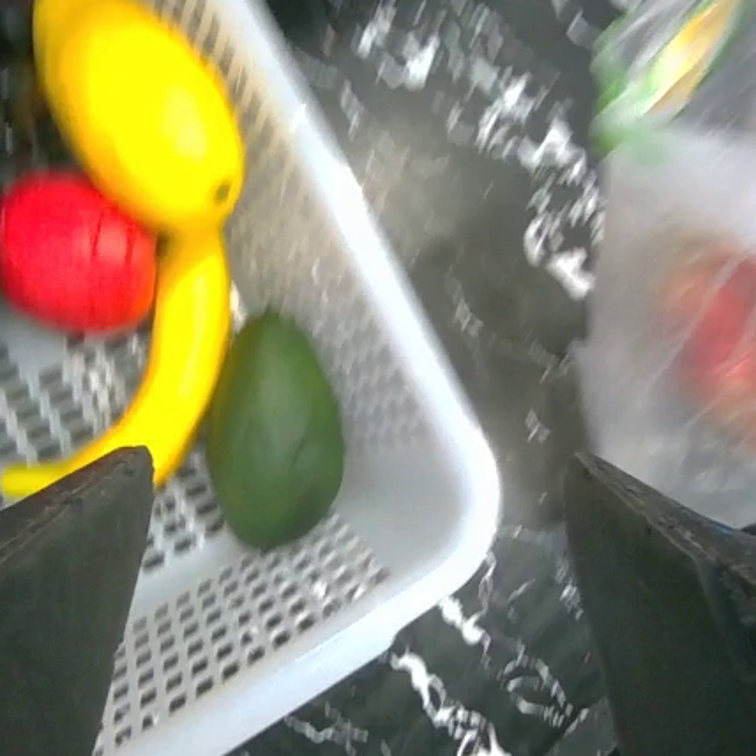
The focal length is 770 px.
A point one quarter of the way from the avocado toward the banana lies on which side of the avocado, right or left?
Left.

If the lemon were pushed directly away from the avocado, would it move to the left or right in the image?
Left.

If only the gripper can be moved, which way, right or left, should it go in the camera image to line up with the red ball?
Left.

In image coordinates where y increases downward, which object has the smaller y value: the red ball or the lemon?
The lemon.

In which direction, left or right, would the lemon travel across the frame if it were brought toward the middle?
Right.

